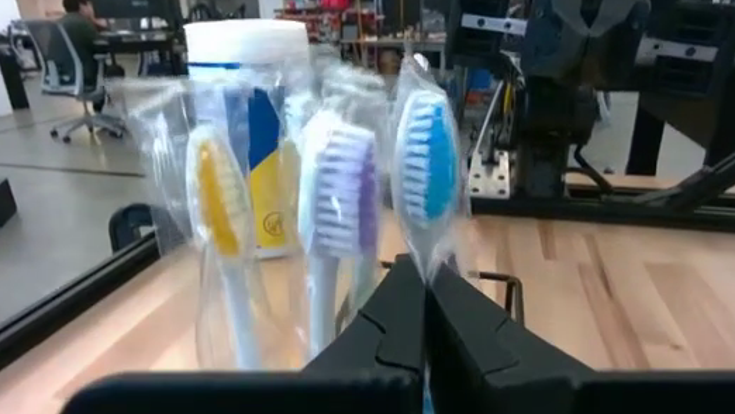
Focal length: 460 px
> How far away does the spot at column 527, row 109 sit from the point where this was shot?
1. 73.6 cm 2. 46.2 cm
2.
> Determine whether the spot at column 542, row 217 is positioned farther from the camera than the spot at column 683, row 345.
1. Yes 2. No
1.
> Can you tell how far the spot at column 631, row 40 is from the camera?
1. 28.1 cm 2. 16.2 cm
1.
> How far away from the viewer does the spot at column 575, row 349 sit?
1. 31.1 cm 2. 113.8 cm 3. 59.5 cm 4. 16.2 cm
1.
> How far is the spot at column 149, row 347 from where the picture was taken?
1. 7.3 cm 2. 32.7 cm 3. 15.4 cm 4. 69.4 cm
2.
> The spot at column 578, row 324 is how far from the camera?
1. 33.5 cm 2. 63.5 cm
1.
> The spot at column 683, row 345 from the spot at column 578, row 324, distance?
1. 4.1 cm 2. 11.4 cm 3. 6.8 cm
3.
